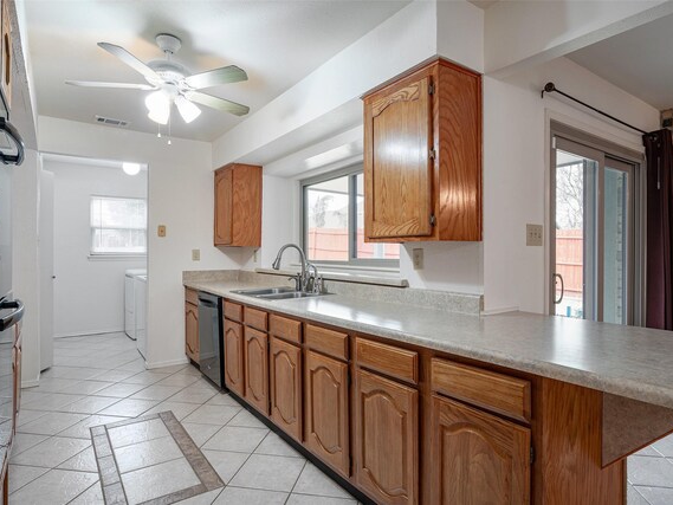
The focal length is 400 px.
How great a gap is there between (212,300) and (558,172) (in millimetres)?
2679

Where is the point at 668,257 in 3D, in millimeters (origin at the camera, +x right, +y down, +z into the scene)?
(2474, 35, 2930)

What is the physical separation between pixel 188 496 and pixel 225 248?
2.73 m

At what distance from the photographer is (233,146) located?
367cm

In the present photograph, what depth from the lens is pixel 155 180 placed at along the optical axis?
3.88 metres

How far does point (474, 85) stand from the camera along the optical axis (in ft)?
6.16

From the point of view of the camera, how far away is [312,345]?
204 centimetres

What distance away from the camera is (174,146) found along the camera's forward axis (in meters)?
4.00

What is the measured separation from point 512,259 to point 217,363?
2.36 meters

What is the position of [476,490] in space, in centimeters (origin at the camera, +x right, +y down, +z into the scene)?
(46, 78, 130)

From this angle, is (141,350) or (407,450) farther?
(141,350)

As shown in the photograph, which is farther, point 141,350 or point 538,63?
point 141,350

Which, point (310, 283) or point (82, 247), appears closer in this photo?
point (310, 283)

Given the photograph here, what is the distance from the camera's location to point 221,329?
10.3ft

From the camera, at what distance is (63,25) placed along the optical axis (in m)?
2.04

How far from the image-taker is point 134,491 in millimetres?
1923

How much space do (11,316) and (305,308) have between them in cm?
129

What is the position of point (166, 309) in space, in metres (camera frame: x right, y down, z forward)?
(-1.67, 0.56, 3.95)

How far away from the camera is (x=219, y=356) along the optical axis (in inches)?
125

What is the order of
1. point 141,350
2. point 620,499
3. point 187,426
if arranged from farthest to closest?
point 141,350 > point 187,426 > point 620,499

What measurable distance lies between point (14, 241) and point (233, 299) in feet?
6.35

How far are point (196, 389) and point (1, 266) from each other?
237cm

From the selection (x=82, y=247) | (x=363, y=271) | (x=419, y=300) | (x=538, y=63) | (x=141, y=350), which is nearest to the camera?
(x=538, y=63)
